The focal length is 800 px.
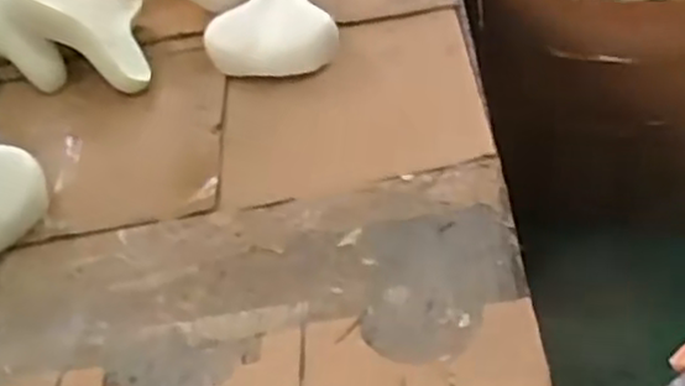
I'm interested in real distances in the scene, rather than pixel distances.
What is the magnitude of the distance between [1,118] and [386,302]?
758mm

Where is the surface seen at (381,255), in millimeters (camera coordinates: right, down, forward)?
(47, 71, 929)

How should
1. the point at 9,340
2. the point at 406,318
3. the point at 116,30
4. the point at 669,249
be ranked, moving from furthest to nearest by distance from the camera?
1. the point at 669,249
2. the point at 116,30
3. the point at 9,340
4. the point at 406,318

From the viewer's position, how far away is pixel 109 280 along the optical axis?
3.330 ft

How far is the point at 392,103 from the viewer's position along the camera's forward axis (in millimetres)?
1253

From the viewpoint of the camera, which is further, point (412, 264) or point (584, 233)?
point (584, 233)

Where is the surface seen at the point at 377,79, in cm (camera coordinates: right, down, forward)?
(5.7, -17.6, 124.8)

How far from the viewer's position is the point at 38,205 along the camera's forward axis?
1.118m

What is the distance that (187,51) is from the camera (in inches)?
54.43

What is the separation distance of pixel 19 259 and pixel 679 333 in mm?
1214

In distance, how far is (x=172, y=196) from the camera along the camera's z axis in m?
1.114

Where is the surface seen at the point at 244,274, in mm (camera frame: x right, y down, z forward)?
(-109, 92, 970)

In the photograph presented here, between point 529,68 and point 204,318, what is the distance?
34.22 inches

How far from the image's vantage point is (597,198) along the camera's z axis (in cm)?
169.0

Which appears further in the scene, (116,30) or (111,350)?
(116,30)

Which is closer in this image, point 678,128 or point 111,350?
point 111,350

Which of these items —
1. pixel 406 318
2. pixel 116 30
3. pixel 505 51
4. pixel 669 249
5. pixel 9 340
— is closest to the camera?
pixel 406 318

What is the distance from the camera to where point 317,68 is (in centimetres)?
125.9

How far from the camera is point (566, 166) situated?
164.9 cm

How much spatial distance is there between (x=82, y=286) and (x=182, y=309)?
14.8 centimetres

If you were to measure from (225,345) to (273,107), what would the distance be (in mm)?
487

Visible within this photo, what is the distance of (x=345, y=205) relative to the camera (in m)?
1.018

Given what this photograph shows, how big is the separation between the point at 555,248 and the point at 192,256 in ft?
3.174
